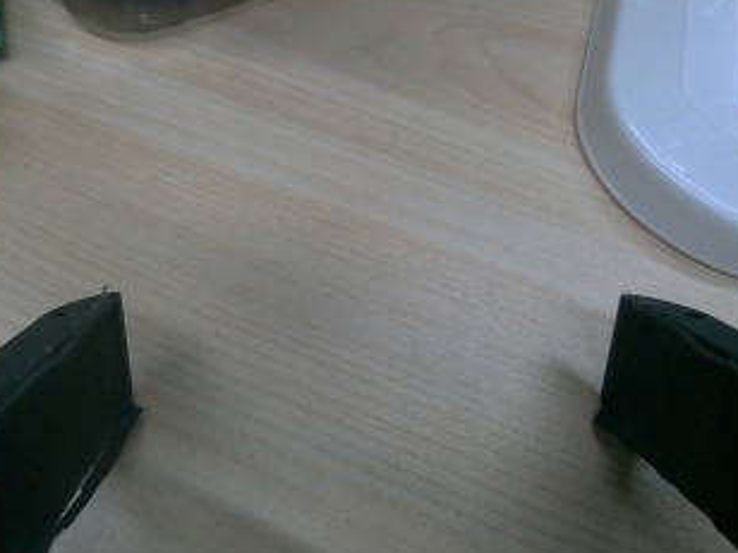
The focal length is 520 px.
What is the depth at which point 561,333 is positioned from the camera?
0.355 ft

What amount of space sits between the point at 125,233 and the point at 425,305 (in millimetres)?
67

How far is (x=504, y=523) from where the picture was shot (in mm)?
90

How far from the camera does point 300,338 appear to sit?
103 millimetres

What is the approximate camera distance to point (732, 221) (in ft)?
0.363

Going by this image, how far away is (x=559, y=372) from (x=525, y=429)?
0.045ft

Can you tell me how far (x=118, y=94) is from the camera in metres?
0.130

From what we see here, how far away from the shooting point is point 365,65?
141mm

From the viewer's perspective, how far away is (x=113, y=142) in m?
0.123

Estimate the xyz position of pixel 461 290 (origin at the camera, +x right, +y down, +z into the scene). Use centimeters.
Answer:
(1.9, 0.3, 11.1)

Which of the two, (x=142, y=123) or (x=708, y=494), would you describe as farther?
(x=142, y=123)

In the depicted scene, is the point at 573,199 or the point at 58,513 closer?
the point at 58,513

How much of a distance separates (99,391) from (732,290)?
123 mm

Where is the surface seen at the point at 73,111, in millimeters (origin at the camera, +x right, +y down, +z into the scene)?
(-76, -42, 126)

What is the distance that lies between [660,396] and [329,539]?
5.6 centimetres

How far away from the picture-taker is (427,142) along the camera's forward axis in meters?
0.130

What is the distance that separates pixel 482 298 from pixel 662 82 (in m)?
0.068

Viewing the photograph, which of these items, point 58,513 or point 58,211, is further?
point 58,211

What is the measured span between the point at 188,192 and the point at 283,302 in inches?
1.43

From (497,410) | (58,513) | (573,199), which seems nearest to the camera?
(58,513)

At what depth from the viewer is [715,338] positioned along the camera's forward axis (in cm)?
7.1

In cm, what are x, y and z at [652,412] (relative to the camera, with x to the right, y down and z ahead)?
(4.1, 2.0, 7.9)

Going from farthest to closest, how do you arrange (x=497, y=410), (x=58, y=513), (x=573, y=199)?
(x=573, y=199), (x=497, y=410), (x=58, y=513)
